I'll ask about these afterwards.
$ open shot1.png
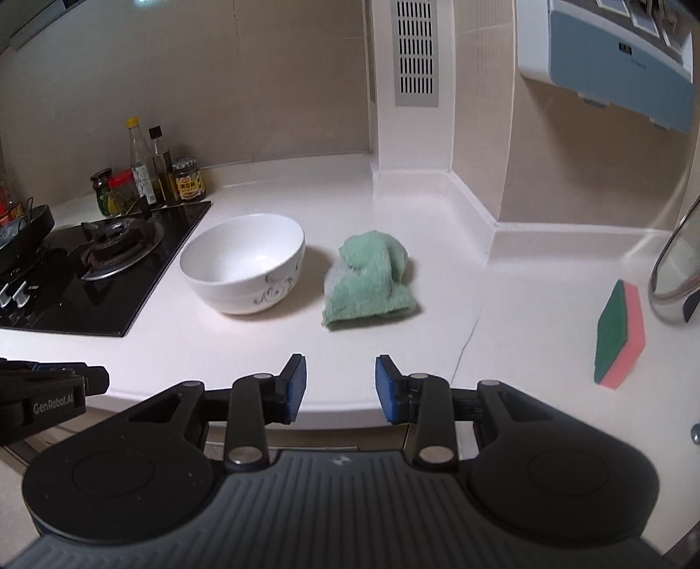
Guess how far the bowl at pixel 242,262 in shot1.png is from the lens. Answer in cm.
46.2
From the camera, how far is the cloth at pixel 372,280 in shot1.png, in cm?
36.7
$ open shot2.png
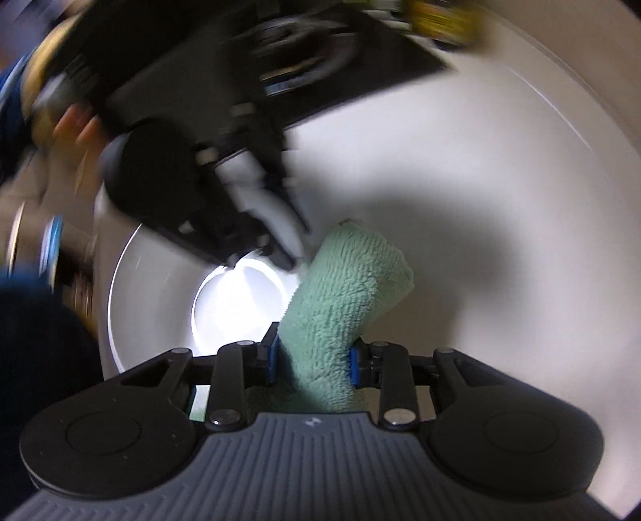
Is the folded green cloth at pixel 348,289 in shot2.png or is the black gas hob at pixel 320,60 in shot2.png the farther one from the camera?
black gas hob
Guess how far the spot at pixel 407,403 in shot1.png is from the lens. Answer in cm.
9.4
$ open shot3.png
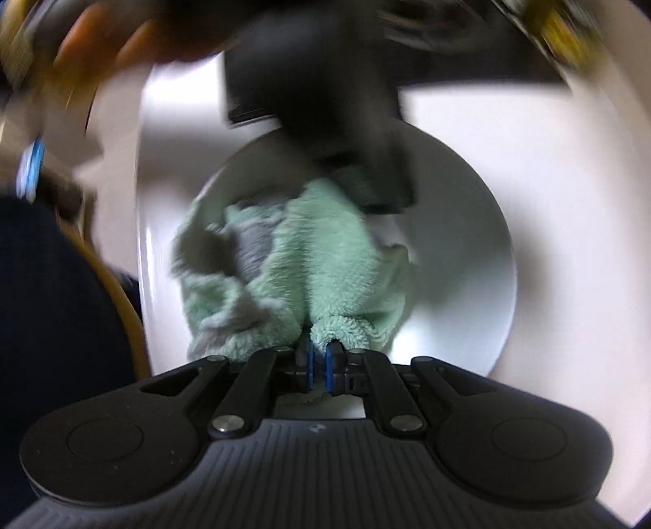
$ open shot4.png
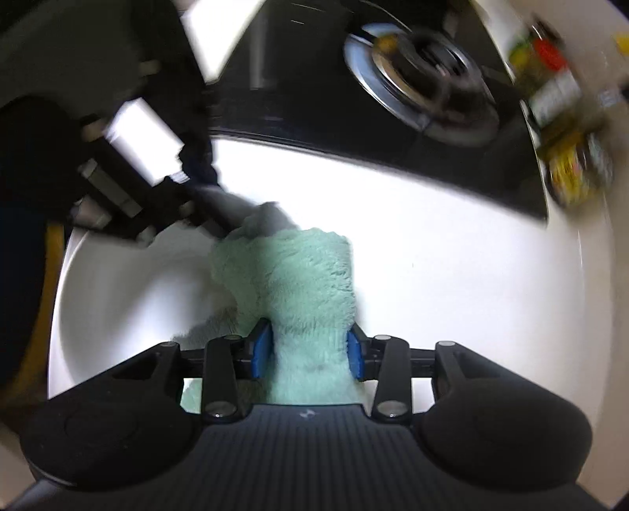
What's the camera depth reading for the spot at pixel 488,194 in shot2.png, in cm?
25.7
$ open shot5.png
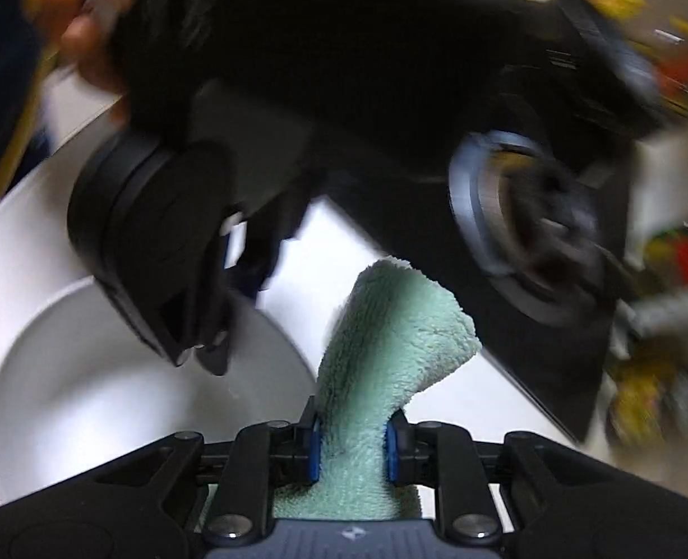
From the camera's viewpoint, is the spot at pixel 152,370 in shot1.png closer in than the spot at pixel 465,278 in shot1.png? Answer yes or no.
yes
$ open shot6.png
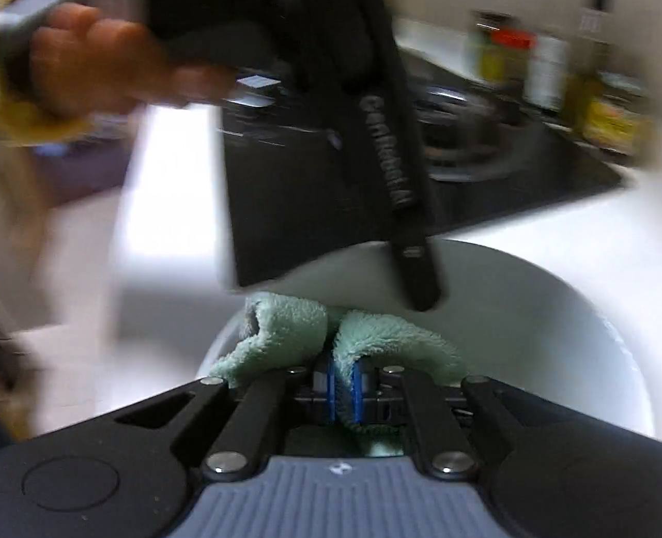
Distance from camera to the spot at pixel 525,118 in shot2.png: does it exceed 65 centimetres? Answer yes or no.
no
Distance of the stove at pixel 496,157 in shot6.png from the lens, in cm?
39.7
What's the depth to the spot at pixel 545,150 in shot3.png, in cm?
27.2
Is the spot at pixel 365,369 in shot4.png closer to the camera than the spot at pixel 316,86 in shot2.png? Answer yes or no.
yes
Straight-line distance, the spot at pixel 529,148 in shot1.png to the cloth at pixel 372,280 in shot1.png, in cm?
27.5
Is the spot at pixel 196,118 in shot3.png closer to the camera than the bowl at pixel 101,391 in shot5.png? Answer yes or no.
no
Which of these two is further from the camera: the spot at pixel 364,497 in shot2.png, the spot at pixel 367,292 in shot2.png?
spot at pixel 367,292 in shot2.png
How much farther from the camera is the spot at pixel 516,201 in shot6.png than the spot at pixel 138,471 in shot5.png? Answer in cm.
27.5
